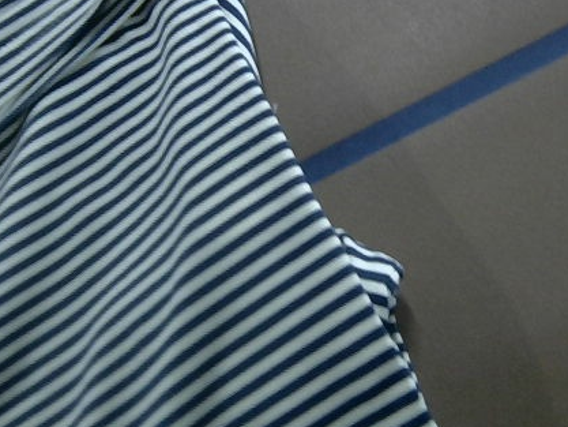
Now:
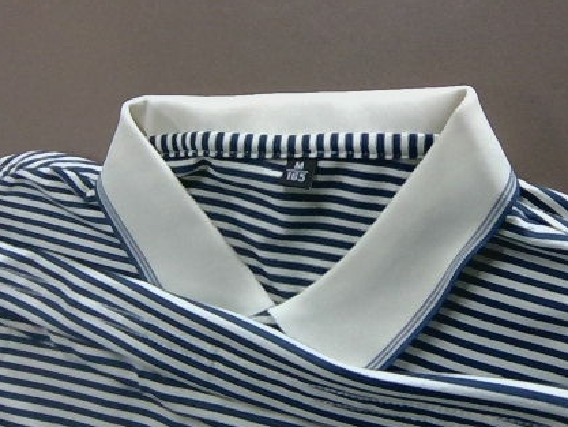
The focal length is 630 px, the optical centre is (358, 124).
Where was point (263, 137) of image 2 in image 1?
out of view
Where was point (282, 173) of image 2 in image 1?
out of view
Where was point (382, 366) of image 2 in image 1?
out of view
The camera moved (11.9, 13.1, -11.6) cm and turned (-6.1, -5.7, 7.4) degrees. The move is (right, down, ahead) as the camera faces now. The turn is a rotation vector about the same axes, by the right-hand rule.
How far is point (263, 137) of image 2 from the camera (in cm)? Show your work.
In image 1: out of view, so can't triangulate
Depth ~ 26.9 cm
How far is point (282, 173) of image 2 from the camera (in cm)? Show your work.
In image 1: out of view, so can't triangulate
Depth ~ 26.4 cm
